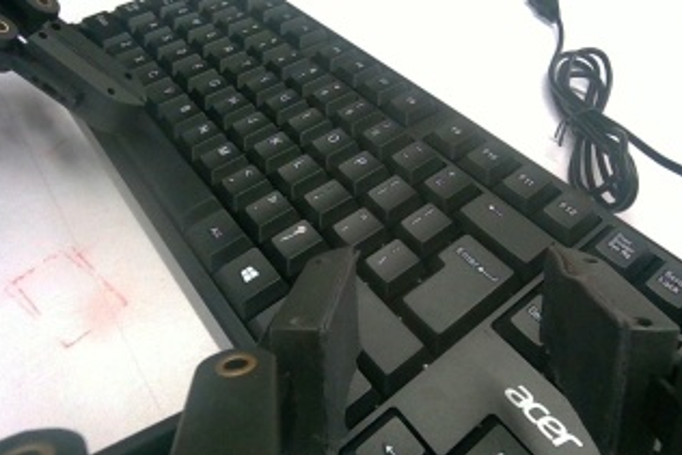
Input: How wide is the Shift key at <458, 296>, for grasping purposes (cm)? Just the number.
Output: 2.0
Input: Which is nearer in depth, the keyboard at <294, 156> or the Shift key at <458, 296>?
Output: Shift key
